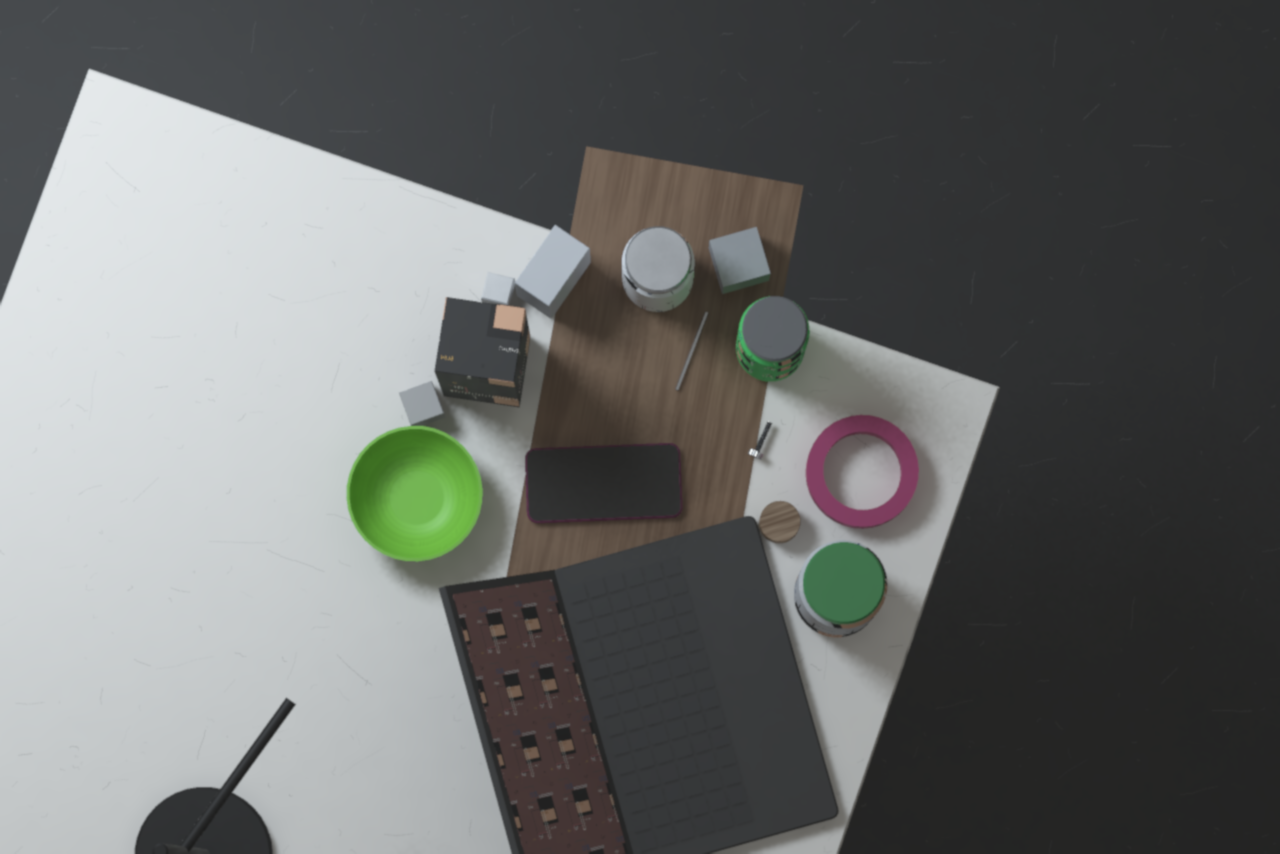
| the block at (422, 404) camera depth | 3.96 metres |
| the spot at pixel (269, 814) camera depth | 3.95 metres |
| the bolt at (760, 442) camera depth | 3.98 metres |
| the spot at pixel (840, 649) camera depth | 3.96 metres |
